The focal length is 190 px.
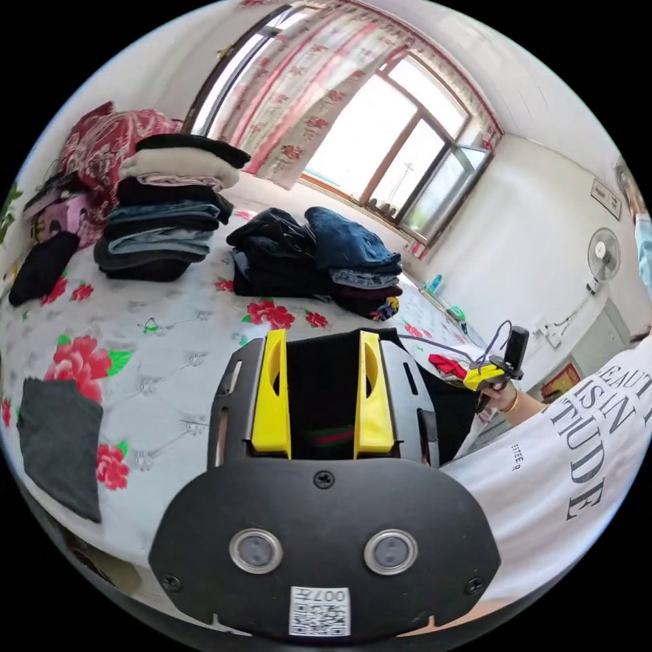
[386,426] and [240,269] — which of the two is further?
[240,269]

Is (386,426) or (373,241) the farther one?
(373,241)

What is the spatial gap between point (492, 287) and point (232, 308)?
2293 millimetres

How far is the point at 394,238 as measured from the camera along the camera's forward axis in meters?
2.147

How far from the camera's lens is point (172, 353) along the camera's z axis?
0.329m

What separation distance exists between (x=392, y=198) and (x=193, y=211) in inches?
95.91

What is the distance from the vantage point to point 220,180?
42.1cm

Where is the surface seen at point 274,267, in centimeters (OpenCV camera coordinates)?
(-17.7, -20.2, 57.7)

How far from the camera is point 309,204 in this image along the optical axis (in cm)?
160.9

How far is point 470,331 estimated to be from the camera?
169.7 centimetres

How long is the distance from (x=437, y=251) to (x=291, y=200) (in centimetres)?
181.0

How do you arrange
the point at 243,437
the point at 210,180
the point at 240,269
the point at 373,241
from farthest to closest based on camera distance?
the point at 373,241 → the point at 240,269 → the point at 210,180 → the point at 243,437

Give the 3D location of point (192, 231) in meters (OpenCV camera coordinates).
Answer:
(-0.380, -0.273, 0.407)

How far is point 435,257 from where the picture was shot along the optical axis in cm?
208.2

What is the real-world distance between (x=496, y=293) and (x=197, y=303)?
2.394m

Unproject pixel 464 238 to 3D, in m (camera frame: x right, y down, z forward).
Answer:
(1.571, -1.060, 1.726)

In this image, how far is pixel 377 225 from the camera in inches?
78.07

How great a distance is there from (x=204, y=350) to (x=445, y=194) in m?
2.780

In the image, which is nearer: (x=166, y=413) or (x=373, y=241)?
(x=166, y=413)

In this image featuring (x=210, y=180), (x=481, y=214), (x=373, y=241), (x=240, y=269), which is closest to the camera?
(x=210, y=180)

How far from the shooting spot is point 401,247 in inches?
88.76

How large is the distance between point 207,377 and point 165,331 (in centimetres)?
16.3

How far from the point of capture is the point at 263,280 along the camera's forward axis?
573 mm
